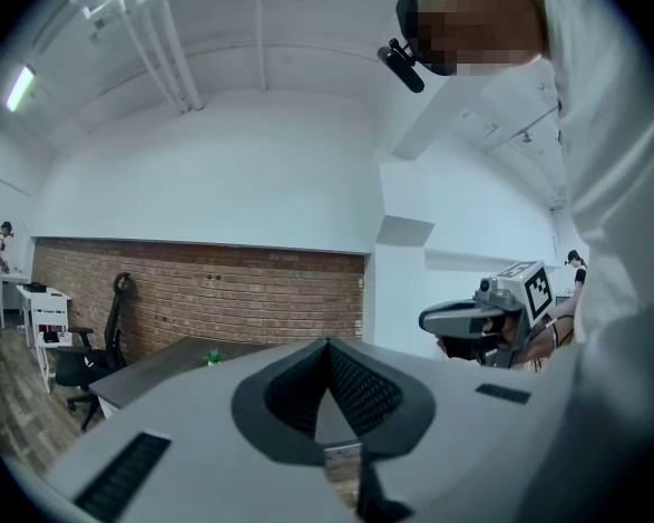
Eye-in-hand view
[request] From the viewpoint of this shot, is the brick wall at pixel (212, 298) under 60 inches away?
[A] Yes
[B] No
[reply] A
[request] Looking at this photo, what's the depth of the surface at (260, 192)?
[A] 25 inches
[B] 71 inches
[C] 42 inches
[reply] C
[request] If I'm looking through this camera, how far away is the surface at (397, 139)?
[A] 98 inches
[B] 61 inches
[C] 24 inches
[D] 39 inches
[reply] D
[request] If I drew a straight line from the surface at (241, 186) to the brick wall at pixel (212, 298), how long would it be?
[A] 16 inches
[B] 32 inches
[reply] B
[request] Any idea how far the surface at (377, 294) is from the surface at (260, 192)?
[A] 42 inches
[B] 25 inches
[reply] A
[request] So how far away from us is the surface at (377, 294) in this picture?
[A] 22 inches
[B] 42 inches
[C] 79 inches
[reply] B
